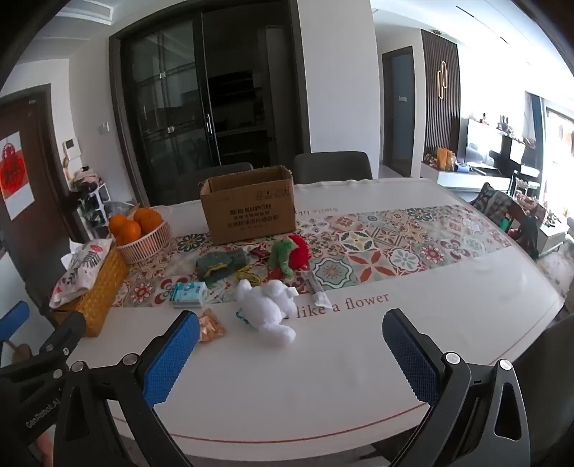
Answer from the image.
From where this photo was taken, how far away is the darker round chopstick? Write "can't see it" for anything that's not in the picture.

can't see it

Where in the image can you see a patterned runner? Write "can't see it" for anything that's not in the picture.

(394, 245)

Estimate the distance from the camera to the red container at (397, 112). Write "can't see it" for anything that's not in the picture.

can't see it

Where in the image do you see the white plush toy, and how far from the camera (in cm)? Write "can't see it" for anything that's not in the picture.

(267, 310), 34.3 cm

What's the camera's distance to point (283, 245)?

roughly 46.1 cm

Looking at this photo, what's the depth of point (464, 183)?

roughly 220.6 cm

